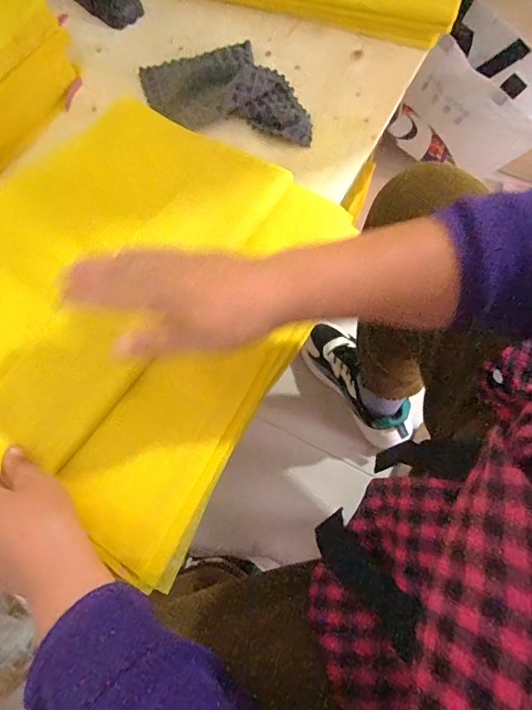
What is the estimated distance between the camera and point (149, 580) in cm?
33.4

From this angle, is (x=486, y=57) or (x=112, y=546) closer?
(x=112, y=546)

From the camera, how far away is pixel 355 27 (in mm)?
527

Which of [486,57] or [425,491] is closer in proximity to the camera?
[425,491]

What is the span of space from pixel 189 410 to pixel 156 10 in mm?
545

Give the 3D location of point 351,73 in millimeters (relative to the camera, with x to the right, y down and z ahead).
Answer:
(103, -340, 510)

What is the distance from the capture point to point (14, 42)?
43.9 centimetres

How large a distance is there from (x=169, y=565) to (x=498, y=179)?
3.356ft

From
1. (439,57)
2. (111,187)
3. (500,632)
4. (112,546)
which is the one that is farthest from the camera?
(439,57)

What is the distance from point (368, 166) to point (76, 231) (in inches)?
28.11

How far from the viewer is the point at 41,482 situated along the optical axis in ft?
1.090

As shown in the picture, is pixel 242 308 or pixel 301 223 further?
pixel 301 223

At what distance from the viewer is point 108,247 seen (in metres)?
0.406

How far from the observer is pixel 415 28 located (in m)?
0.517

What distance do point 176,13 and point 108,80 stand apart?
0.137 metres

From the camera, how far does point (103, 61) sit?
53.7 cm

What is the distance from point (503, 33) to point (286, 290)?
78.1cm

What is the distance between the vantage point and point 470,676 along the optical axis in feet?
0.608

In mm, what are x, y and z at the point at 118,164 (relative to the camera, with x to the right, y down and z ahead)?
(-156, -202, 454)

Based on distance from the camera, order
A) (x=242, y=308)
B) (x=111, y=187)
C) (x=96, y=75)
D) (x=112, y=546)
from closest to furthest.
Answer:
(x=242, y=308) → (x=112, y=546) → (x=111, y=187) → (x=96, y=75)

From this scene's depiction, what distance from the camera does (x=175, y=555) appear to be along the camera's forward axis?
33.9 centimetres

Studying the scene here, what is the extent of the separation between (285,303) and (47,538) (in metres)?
0.224

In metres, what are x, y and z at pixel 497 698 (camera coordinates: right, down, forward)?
(0.088, 0.129, 0.173)
